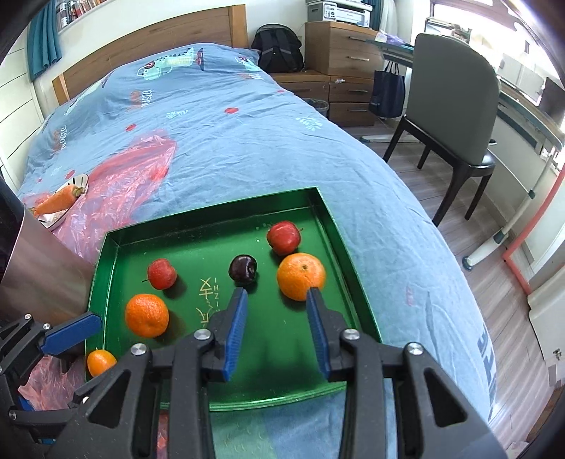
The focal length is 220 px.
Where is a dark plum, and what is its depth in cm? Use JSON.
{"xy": [243, 269], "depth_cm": 20.5}
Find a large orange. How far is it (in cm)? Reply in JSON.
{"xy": [301, 276], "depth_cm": 18.4}
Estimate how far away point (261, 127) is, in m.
0.436
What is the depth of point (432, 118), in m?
0.591
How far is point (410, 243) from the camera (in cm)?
22.5
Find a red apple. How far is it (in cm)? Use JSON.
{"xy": [283, 237], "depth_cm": 21.9}
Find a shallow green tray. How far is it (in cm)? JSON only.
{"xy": [106, 267], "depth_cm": 22.2}
